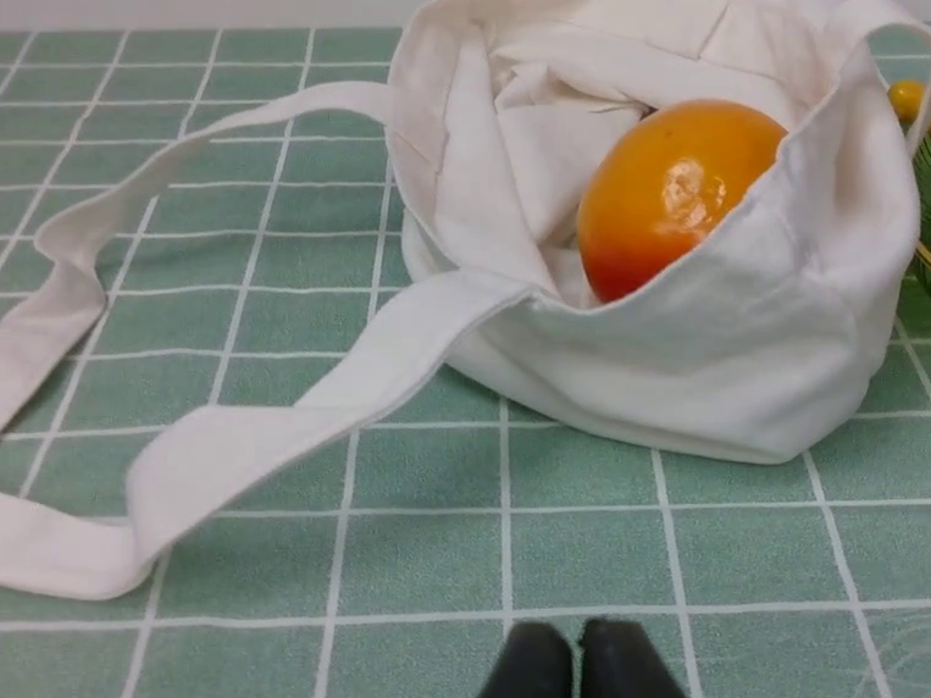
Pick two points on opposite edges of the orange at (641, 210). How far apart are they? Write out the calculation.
Actual size ≈ 7.0 cm
Opposite edges: (585, 269), (743, 105)
Size in pixels = √((743 − 585)² + (269 − 105)²) = 228 px
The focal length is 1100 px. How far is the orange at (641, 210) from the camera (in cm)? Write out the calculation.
Distance from the camera = focal length × actual size ÷ size in pixels = 1100 × 7.0 ÷ 228 = 33.8 cm
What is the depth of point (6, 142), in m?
0.485
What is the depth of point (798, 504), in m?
0.324
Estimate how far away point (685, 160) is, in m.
0.331
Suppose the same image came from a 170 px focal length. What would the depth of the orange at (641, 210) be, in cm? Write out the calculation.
Distance from the camera = focal length × actual size ÷ size in pixels = 170 × 7.0 ÷ 228 = 5.2 cm
